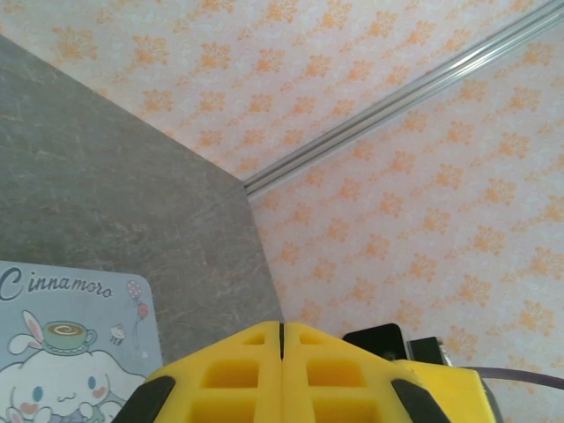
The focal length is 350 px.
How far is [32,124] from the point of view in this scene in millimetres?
380

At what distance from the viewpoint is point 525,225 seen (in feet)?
1.970

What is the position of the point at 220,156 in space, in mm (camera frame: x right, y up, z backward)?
(-125, 123, -762)

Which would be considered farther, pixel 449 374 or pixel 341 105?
pixel 341 105

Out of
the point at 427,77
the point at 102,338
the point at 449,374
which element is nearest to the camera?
the point at 449,374

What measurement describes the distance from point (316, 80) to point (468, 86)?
1.059ft

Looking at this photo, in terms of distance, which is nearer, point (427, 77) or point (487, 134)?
point (487, 134)

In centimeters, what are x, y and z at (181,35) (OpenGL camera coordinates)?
(-13.7, 25.3, -49.3)

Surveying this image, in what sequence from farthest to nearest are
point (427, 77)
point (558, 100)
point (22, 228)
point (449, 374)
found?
point (427, 77), point (558, 100), point (22, 228), point (449, 374)

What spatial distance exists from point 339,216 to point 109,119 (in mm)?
487

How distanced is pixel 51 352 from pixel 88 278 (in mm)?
60

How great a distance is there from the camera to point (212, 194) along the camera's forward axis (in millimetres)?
679

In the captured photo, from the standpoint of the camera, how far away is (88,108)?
1.558 ft

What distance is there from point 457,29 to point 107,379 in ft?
2.497

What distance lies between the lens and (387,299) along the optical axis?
676 mm

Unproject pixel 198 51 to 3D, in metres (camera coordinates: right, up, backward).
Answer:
(-0.120, 0.244, -0.524)

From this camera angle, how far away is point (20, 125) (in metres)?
0.367

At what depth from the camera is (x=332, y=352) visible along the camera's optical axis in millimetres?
72

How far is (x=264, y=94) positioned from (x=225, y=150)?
0.532 ft

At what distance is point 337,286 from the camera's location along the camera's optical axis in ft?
2.391

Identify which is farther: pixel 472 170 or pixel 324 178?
pixel 324 178

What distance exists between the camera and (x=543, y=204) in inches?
23.46

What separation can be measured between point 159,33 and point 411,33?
43.6 centimetres
